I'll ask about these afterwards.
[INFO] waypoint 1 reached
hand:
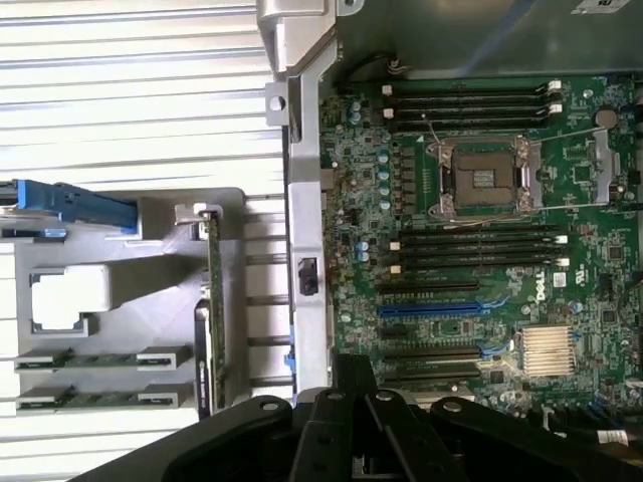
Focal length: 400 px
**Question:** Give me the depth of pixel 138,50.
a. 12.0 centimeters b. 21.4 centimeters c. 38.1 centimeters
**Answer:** c

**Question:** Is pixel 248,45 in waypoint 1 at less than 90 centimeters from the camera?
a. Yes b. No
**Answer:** a

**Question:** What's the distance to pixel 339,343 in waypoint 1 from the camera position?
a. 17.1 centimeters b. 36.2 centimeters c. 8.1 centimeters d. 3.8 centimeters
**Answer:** b

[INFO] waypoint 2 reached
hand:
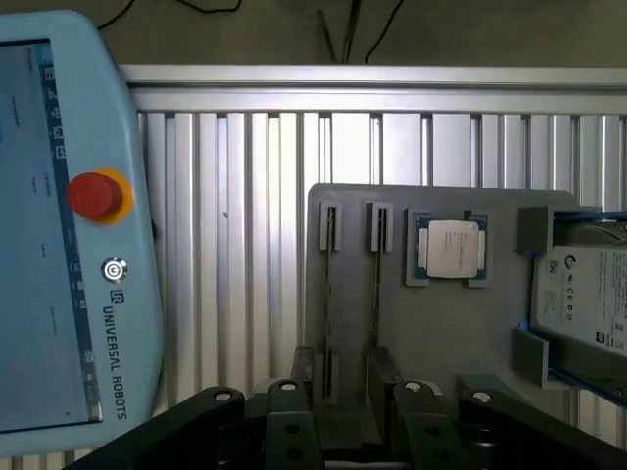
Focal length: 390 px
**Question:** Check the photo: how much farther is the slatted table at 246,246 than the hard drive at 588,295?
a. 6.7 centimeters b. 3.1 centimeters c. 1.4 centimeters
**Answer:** a

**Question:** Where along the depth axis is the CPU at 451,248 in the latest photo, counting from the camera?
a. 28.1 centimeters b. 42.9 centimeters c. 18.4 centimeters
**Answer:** a

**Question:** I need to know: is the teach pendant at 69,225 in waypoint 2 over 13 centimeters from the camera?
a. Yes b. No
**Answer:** a

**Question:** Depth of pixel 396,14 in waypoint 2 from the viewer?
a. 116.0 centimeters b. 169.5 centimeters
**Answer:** a

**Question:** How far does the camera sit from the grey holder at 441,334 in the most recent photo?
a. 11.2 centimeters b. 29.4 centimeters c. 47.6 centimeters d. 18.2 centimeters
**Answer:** b

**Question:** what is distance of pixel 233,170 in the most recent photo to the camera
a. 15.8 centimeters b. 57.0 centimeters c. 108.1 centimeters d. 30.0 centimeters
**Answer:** d

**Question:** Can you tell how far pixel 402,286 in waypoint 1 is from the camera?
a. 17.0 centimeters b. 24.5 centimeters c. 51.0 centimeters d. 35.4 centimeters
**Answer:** d

